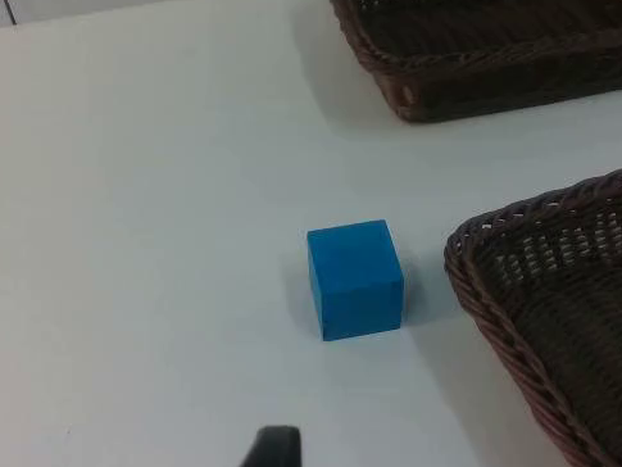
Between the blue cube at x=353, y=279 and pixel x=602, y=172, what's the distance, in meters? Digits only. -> 0.231
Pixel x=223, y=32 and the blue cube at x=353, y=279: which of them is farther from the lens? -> pixel x=223, y=32
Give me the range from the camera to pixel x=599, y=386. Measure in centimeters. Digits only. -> 43.4
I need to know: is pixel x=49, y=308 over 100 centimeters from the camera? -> No.
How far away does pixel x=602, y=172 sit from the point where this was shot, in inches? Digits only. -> 22.3
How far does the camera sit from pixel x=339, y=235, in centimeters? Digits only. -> 47.0
